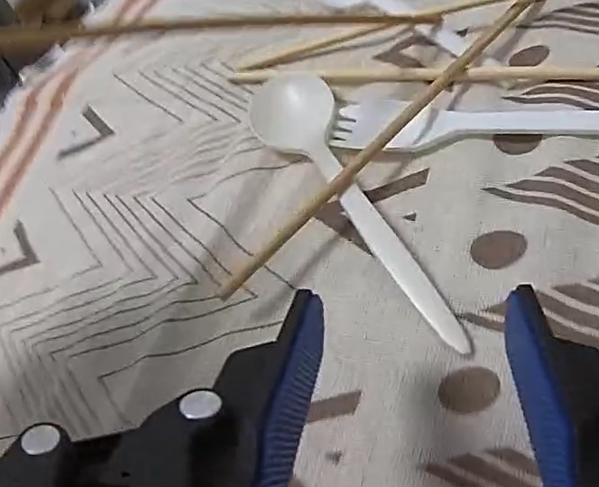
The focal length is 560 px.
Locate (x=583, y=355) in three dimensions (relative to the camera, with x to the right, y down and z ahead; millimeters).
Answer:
(49, 22, 89)

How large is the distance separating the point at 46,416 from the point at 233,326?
9.3cm

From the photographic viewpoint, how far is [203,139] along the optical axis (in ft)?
0.850

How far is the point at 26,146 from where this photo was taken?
1.115ft

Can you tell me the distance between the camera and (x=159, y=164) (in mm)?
263

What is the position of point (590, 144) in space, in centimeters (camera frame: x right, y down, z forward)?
(9.9, -3.2, 17.0)

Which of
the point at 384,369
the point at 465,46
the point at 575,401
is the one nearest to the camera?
the point at 575,401

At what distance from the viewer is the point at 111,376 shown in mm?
200

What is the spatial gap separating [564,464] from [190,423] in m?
0.055

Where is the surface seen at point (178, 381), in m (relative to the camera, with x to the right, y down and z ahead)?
(-0.043, 0.048, 0.186)

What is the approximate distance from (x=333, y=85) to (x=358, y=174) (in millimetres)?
58

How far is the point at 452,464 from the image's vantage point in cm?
13.5

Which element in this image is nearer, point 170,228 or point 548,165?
point 548,165

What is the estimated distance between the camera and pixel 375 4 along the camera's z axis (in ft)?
0.861

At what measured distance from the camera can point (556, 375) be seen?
83 mm

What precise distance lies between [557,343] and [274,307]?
0.365 ft

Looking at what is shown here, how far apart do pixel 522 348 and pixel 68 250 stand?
0.221 m

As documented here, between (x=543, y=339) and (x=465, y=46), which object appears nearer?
(x=543, y=339)

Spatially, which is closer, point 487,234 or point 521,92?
point 487,234

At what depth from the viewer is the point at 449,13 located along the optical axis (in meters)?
0.240

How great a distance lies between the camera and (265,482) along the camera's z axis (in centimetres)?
7.6

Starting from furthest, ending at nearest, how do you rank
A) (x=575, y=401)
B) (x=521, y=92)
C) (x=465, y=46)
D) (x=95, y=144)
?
(x=95, y=144) → (x=465, y=46) → (x=521, y=92) → (x=575, y=401)

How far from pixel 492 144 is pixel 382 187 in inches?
1.71
